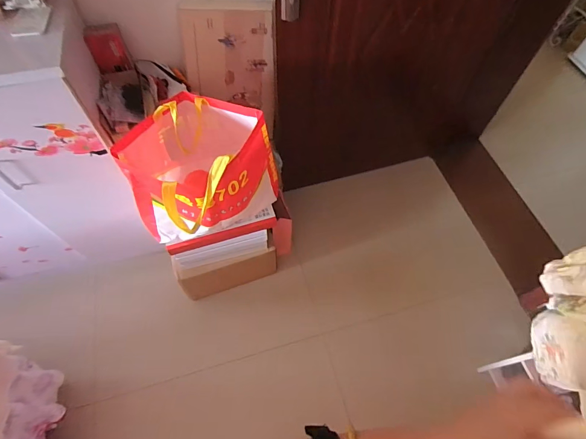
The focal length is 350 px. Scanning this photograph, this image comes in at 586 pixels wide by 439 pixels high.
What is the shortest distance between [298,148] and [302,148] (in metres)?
0.017

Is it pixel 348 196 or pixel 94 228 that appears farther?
pixel 348 196

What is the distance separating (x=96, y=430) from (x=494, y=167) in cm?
192.3

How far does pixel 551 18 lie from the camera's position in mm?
1255

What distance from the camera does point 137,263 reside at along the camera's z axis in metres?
1.573

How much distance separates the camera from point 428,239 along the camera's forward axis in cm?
163.0

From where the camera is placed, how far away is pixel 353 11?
919 mm

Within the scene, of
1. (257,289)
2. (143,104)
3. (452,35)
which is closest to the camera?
(143,104)

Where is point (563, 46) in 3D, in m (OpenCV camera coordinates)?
(1.663, -1.066, 2.090)

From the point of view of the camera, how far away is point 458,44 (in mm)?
1285

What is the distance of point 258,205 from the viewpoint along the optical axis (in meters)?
1.057

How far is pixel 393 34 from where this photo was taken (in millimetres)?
1019

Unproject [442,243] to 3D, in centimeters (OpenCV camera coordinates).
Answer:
(68.1, 10.5, 160.9)

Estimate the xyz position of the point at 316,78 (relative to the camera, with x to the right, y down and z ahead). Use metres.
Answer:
(0.080, -0.479, 1.163)

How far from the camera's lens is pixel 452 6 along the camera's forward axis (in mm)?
1024

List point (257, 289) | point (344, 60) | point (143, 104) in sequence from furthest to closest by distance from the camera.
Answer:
point (257, 289) → point (344, 60) → point (143, 104)

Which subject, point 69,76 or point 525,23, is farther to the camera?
point 525,23

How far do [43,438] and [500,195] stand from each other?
6.441 ft

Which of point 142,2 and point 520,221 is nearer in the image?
point 142,2

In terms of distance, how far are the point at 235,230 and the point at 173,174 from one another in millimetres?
248

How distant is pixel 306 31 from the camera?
941mm

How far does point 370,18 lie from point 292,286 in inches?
42.05

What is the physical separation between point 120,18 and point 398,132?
44.75 inches
